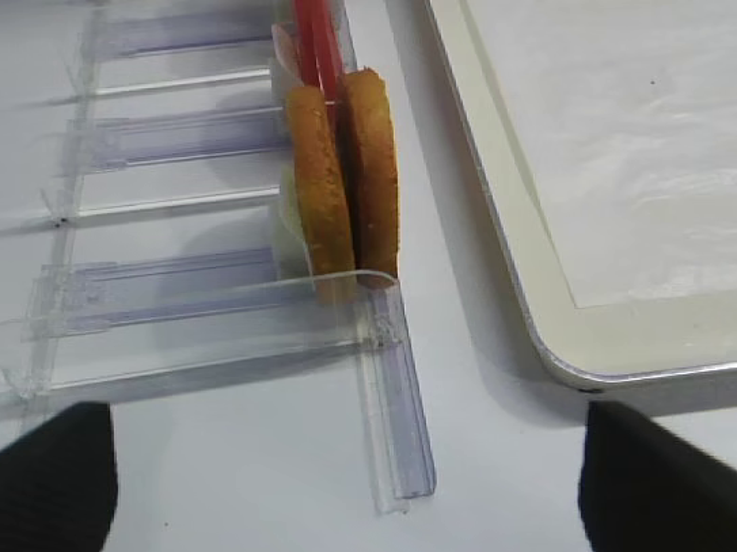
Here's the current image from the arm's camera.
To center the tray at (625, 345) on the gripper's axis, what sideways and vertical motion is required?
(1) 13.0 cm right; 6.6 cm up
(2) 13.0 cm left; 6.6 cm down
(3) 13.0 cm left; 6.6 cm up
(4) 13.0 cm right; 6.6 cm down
(4) 13.0 cm right; 6.6 cm down

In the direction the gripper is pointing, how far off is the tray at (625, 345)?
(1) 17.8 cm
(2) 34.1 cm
(1) 17.8 cm

